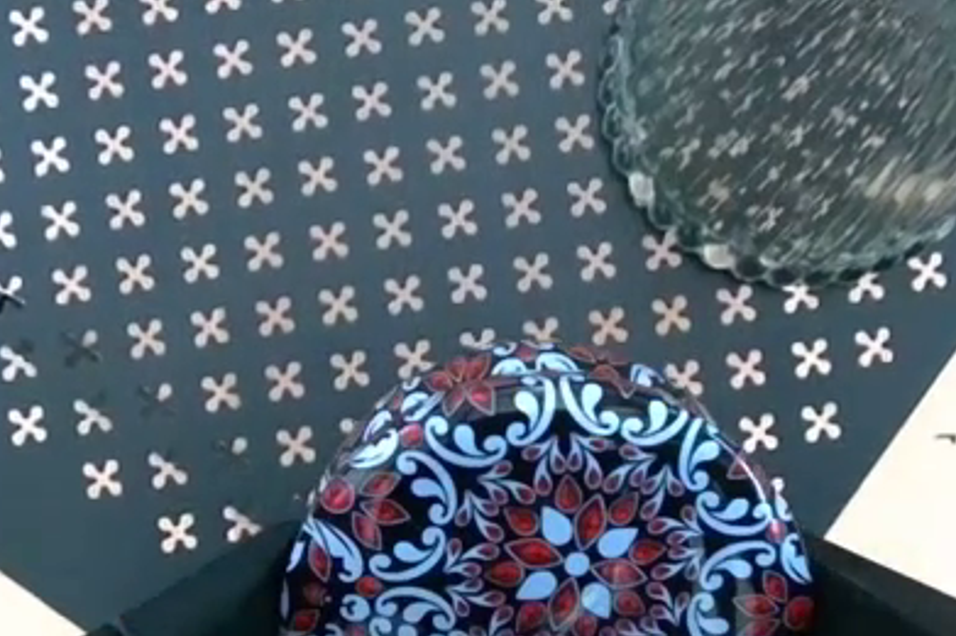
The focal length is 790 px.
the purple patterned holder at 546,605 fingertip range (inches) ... 1
